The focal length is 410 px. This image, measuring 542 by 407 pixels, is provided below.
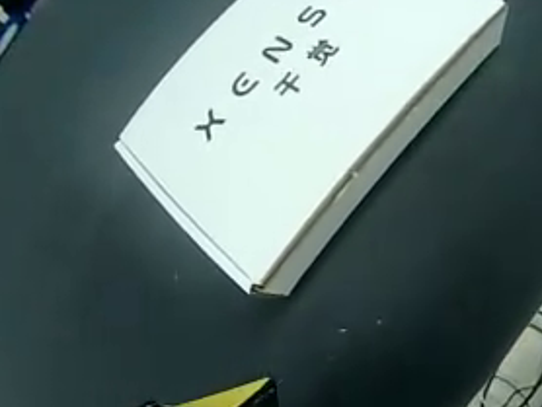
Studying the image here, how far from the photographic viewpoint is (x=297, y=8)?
22.4cm

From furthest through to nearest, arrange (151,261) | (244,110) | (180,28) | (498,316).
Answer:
(180,28), (151,261), (244,110), (498,316)

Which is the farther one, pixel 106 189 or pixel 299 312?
pixel 106 189

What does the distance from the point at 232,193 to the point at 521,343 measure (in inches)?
33.61

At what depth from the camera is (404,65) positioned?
18.5 centimetres

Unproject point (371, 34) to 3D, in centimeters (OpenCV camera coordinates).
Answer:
(4.6, -8.9, 19.8)

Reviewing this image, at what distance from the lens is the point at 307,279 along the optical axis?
21.7 cm

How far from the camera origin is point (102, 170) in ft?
1.023

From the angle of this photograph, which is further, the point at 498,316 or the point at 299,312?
the point at 299,312

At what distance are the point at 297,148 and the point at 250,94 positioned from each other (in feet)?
0.153

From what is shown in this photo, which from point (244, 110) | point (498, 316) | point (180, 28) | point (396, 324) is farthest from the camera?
point (180, 28)

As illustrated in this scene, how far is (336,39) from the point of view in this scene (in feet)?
0.671

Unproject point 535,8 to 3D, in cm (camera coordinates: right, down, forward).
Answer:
(15.8, -13.7, 20.8)

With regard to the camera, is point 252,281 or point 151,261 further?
point 151,261

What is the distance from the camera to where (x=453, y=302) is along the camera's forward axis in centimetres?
18.3

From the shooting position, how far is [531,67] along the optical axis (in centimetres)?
19.8

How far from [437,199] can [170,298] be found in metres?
0.171

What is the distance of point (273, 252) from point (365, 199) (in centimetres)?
6.4

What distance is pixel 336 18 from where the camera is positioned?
210 millimetres

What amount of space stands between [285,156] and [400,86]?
0.063 m

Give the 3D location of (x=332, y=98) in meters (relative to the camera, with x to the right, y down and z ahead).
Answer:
(0.028, -0.051, 0.194)

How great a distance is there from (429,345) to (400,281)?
0.118ft

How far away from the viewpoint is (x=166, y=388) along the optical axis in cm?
23.9
